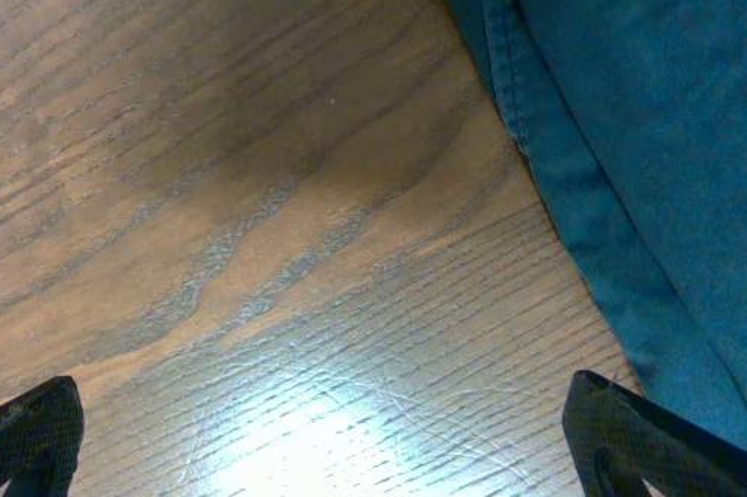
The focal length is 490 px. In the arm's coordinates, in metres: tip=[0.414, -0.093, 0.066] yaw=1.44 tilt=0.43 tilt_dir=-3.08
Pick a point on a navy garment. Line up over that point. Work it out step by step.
Navy garment: at (641, 61)
Where the gripper would land: (339, 333)
Offset right in the image ≈ 0.096 m
Offset up in the image ≈ 0.090 m
Image right, in the arm's axes = (cos(yaw), sin(yaw)) = (cos(1.44), sin(1.44)) = (0.130, 0.991)
Image up, in the arm's axes = (-sin(yaw), cos(yaw)) = (-0.991, 0.130)
Move = offset right × image right + offset up × image up = 0.096 × (0.130, 0.991) + 0.090 × (-0.991, 0.130) = (-0.077, 0.107) m
New position = tip + move = (0.414, -0.093) + (-0.077, 0.107) = (0.337, 0.014) m
Distance to move = √((-0.077)² + 0.107²) = 0.132 m
Lined up already (within 0.02 m)? 0.132 ≥ 0.02, so no
